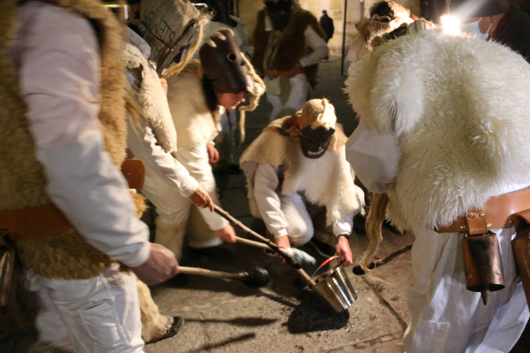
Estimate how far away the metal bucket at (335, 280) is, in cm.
226.8
